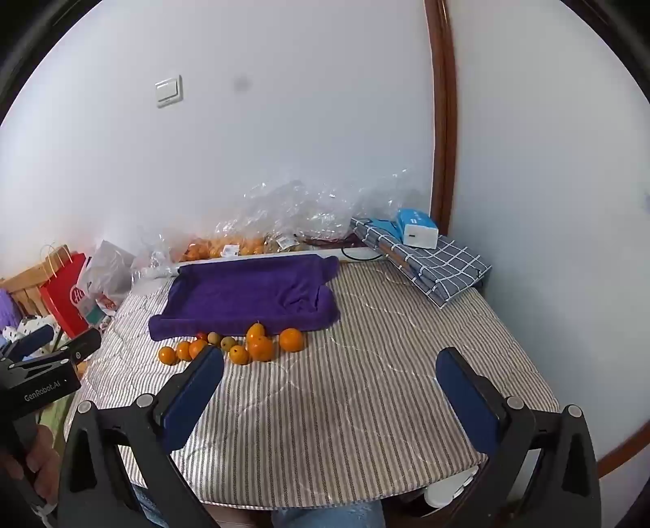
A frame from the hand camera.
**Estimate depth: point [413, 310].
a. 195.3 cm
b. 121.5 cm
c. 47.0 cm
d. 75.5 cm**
c

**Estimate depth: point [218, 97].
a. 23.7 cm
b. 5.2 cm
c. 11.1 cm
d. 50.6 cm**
d

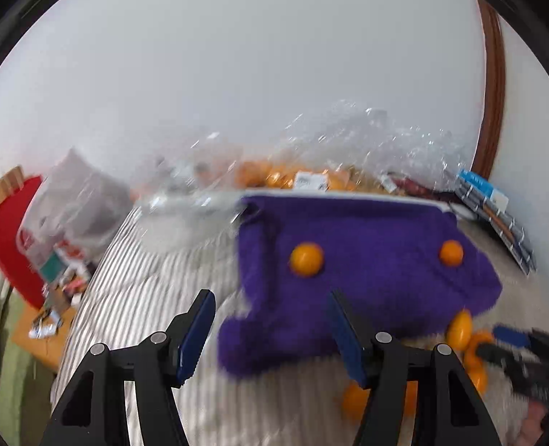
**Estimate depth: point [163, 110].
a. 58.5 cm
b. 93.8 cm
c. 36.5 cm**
c

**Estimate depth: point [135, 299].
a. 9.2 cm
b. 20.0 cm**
b

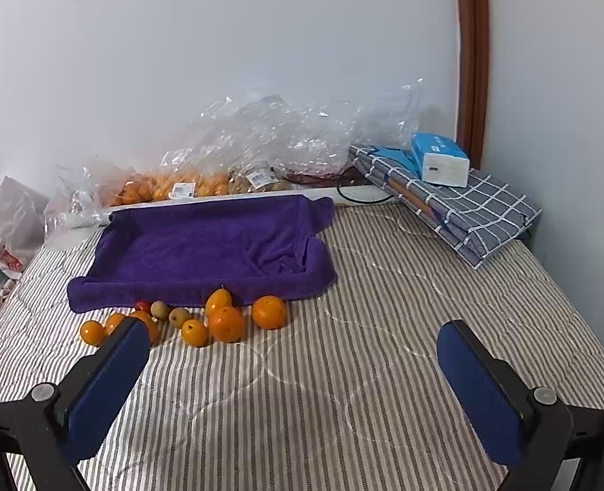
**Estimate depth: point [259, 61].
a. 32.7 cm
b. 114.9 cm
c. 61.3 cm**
c

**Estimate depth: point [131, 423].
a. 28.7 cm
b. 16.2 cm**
a

